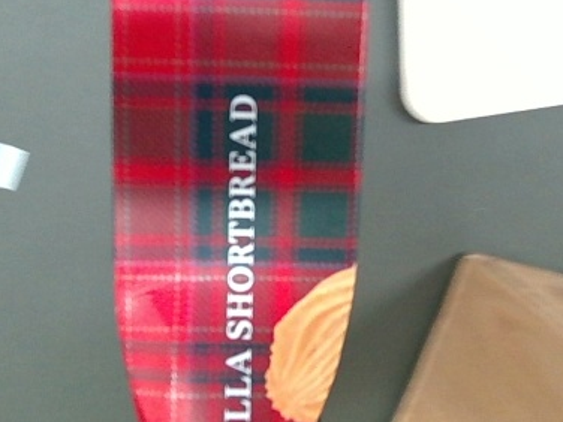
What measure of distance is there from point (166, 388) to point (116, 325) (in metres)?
0.485

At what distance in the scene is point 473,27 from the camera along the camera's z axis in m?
0.524

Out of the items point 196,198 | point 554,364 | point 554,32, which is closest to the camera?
point 196,198

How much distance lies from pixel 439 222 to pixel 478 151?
80mm

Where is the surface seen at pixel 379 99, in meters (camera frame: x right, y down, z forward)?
(0.090, -0.103, 0.535)

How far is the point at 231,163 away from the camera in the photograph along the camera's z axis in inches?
3.76

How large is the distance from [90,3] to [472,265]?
428 mm

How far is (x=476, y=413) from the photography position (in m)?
0.525

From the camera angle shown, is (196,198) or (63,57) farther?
(63,57)

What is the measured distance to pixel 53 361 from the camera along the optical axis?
0.557 meters

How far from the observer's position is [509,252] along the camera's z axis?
2.031ft

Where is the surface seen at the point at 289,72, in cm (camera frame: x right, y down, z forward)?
(0.1, -2.2, 9.2)

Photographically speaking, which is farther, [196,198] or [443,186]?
[443,186]

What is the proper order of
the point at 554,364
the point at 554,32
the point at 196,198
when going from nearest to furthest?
1. the point at 196,198
2. the point at 554,364
3. the point at 554,32

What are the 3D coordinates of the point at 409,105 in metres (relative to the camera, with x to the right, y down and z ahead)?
(0.119, -0.098, 0.538)

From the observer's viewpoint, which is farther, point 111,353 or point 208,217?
point 111,353

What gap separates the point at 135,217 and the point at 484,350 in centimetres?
50.5

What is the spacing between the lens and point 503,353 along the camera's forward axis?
510 mm

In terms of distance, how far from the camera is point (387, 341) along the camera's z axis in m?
0.627

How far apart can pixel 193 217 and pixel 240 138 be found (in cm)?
1.5

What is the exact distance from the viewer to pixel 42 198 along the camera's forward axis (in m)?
0.504

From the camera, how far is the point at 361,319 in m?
0.611
